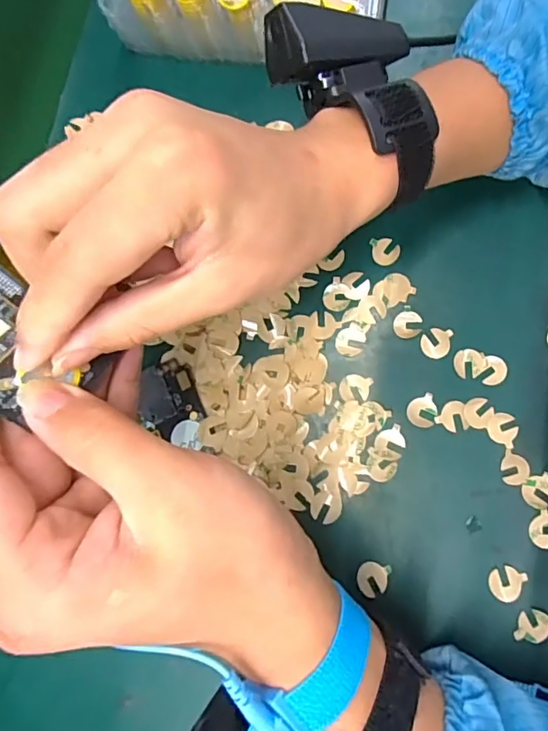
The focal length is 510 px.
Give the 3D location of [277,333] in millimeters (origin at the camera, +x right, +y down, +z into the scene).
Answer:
(6, -21, 311)

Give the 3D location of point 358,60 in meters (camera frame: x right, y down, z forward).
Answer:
(0.041, -0.144, 0.222)

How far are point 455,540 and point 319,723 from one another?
4.82 inches

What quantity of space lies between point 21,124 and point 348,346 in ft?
1.314

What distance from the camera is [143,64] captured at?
344mm

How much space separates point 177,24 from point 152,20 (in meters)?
0.015

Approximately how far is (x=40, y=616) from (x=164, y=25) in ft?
1.054

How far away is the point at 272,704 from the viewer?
201mm

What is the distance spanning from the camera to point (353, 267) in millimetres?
307

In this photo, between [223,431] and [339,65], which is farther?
[223,431]

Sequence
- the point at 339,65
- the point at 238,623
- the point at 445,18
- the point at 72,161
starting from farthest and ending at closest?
the point at 445,18
the point at 339,65
the point at 238,623
the point at 72,161

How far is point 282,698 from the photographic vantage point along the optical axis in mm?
201

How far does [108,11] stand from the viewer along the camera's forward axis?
12.55 inches

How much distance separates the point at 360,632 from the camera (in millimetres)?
218

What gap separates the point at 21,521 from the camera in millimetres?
181

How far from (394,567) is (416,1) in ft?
1.191

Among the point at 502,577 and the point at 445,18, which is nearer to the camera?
the point at 502,577

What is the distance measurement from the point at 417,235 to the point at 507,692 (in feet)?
0.790

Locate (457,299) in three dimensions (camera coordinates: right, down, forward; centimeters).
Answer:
(11.5, -4.2, 29.3)

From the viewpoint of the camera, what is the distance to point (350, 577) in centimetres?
29.0

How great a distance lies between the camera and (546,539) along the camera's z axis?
26.9 centimetres

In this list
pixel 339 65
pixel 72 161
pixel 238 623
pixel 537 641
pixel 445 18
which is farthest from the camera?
pixel 445 18

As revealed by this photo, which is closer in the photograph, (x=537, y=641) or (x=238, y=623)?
(x=238, y=623)
